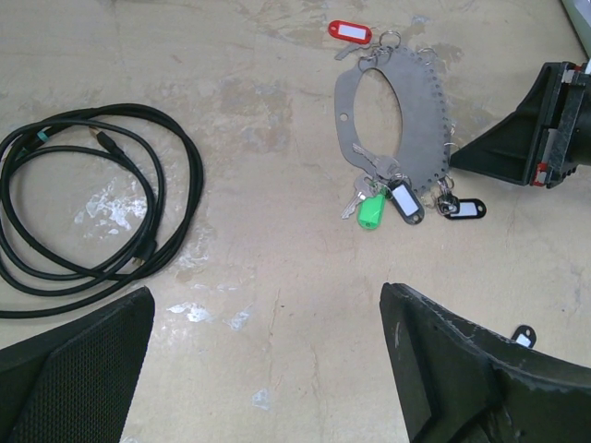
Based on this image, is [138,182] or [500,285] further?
[500,285]

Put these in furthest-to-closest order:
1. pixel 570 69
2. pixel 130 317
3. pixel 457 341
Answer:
pixel 570 69 > pixel 130 317 > pixel 457 341

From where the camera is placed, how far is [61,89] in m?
0.379

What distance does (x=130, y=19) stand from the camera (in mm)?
407

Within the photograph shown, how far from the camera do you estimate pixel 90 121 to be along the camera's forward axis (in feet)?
1.192

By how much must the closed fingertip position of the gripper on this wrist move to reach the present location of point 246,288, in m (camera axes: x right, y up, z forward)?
(-0.036, -0.035, 0.211)

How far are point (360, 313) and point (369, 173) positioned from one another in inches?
5.46

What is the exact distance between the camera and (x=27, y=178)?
1.163 ft

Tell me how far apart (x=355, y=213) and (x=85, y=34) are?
325 millimetres

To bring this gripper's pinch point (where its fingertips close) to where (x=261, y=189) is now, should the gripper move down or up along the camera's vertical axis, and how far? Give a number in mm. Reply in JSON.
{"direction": "up", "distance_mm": 56}

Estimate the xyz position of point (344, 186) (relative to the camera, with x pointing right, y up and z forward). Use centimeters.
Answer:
(4.9, 3.4, 39.6)

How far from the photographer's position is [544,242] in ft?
1.354

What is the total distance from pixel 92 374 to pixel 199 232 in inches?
10.88

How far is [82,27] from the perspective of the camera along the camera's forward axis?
0.398 meters

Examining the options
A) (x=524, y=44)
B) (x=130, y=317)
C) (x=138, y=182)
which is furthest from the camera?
(x=524, y=44)

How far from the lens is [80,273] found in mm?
334

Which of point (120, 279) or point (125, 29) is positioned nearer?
point (120, 279)

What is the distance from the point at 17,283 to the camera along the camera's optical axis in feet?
1.076

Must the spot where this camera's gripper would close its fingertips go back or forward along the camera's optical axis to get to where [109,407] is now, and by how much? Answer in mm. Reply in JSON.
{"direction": "back", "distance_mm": 46}

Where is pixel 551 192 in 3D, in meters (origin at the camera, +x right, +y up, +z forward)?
(0.278, 0.032, 0.428)

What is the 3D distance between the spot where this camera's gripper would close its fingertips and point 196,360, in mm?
227

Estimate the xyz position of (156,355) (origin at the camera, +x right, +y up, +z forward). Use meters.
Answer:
(-0.119, -0.115, 0.336)

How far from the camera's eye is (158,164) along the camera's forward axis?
368 mm

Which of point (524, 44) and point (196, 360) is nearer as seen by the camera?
point (196, 360)

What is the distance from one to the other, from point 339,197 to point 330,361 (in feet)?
0.508

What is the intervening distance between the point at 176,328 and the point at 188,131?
0.610ft

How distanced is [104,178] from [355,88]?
268mm
